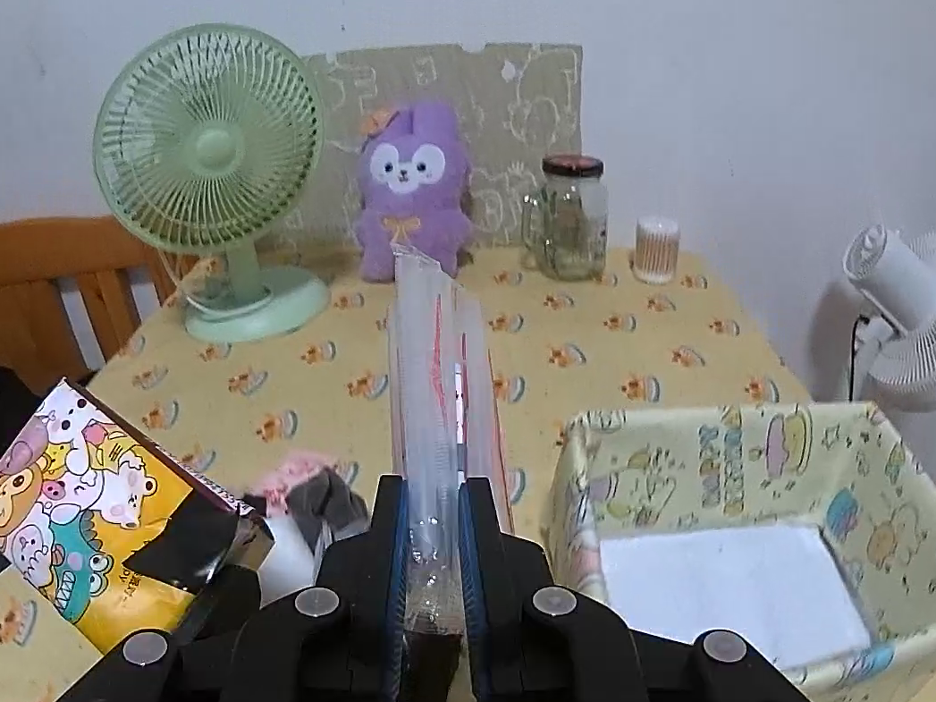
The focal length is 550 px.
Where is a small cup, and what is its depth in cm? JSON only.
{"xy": [655, 251], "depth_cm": 61.6}
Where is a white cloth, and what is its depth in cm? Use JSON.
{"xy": [770, 582], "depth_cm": 25.7}
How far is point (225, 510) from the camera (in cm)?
11.6
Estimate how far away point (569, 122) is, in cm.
66.3
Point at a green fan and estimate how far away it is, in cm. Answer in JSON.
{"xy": [208, 130], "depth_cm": 41.6}
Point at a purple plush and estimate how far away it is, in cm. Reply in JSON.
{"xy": [412, 174], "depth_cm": 62.2}
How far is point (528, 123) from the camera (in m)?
0.667
